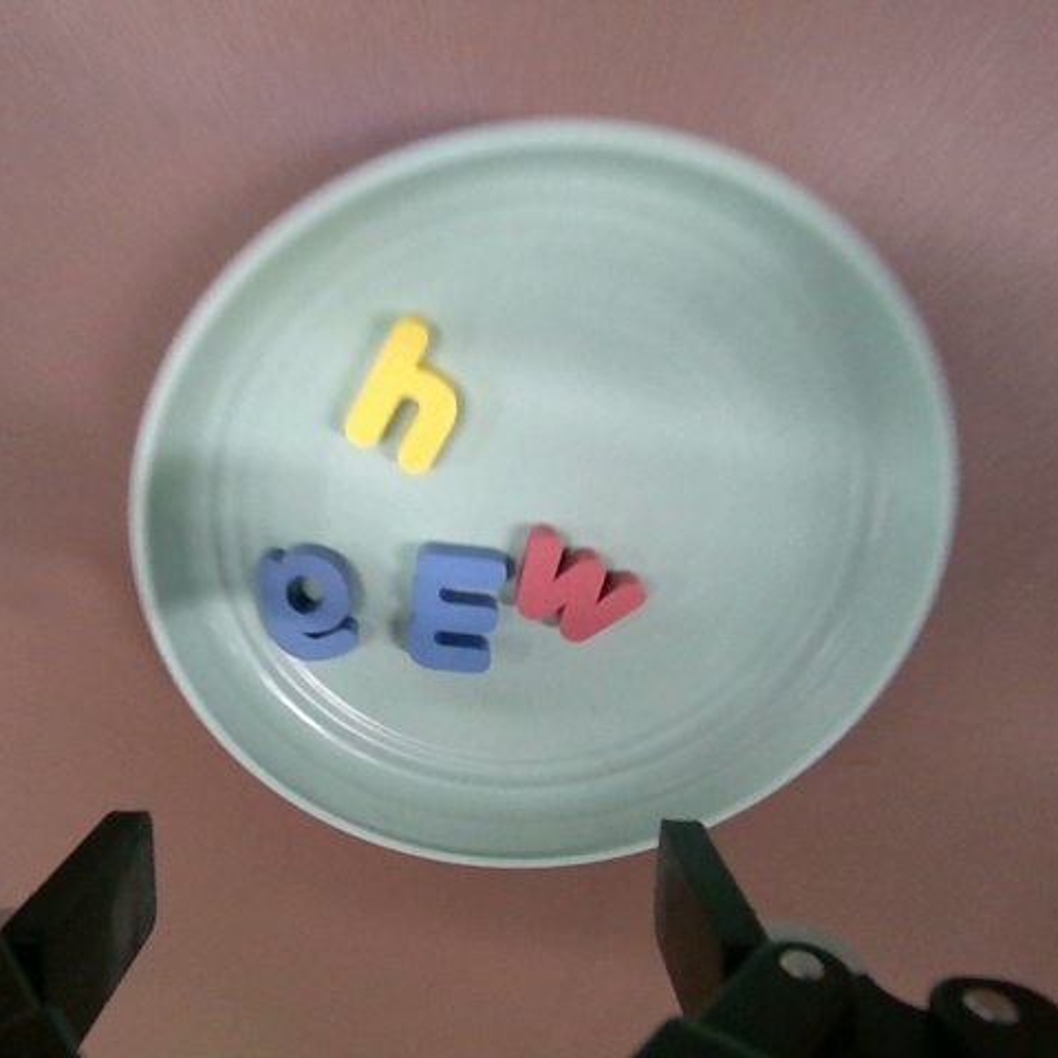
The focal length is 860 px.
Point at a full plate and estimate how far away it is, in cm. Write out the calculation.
Location: (807, 395)
Edge pixels: (131, 495), (955, 495)
Apparent size = 955 - 131 = 824 px
Physical size ~ 19.5 cm
Distance from the camera = focal length * physical size / apparent size = 860 * 19.5 / 824 = 20.4 cm
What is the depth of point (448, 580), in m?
0.232
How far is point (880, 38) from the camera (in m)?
0.186
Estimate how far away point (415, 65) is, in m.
0.186
